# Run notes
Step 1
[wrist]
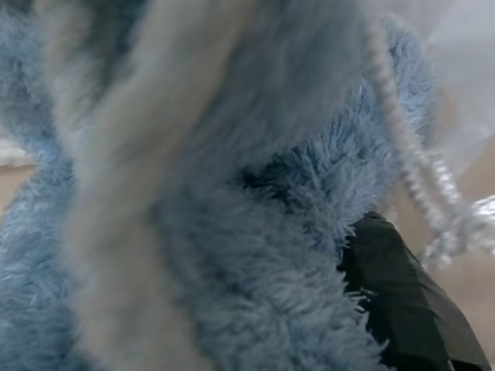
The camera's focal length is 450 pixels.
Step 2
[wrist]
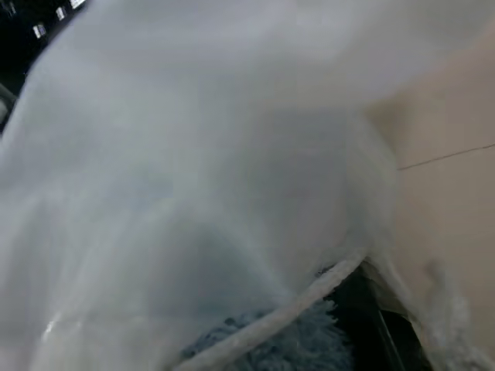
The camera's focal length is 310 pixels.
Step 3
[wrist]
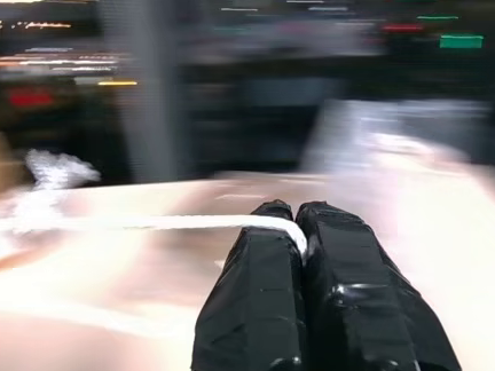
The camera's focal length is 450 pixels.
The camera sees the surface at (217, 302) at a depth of 66 mm.
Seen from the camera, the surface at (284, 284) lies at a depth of 65 mm.
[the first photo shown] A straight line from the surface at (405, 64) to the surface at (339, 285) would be 49 mm long.
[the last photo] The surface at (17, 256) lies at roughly 512 mm from the camera.
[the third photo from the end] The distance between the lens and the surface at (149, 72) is 65 mm.
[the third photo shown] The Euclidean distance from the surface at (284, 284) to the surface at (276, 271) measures 3 mm.
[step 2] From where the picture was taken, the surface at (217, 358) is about 60 mm away.
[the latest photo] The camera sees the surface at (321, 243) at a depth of 74 mm.
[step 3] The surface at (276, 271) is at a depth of 67 mm.
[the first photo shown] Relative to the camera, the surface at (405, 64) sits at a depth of 88 mm.
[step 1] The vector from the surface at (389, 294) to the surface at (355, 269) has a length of 6 mm.
